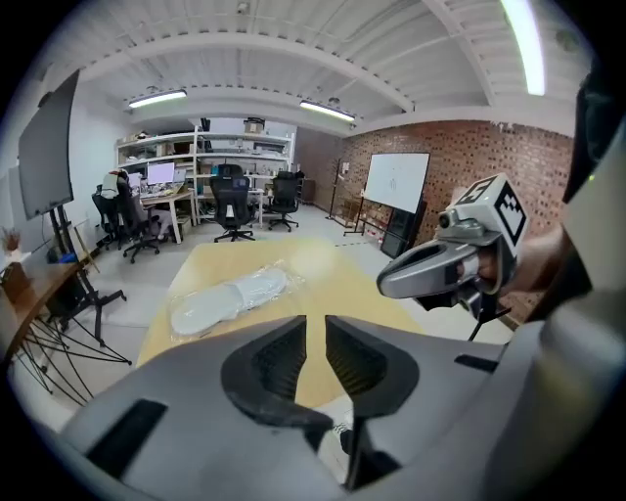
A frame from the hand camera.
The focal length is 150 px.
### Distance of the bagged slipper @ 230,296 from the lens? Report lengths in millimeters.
Along the camera's viewing axis, the bagged slipper @ 230,296 is 292 millimeters out.

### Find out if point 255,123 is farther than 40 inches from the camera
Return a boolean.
True

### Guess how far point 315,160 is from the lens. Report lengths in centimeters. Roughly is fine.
The camera is separated from point 315,160 by 538 centimeters.

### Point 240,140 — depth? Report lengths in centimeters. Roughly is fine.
The distance between the lens and point 240,140 is 256 centimeters.

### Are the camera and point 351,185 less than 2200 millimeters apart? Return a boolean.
False

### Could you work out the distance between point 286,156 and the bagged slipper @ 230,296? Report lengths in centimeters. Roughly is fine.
The 3D distance between point 286,156 and the bagged slipper @ 230,296 comes to 320 centimeters.

